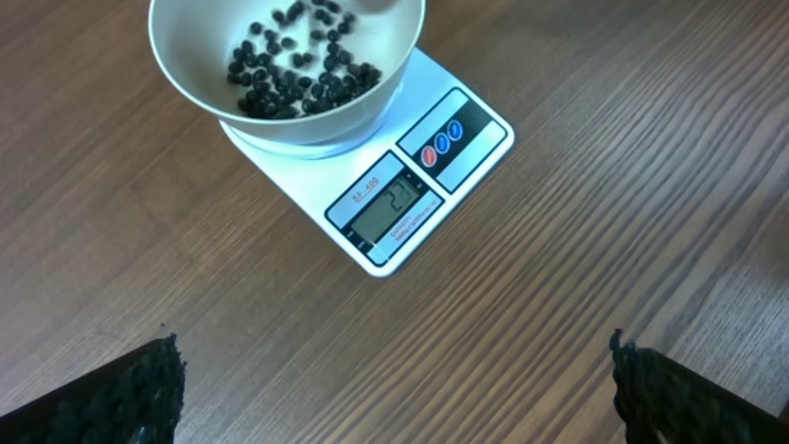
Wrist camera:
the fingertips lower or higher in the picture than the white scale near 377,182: lower
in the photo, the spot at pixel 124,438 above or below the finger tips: below
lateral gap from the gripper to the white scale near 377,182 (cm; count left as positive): +2.2
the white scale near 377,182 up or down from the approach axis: down
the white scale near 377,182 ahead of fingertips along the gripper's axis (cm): 23.3
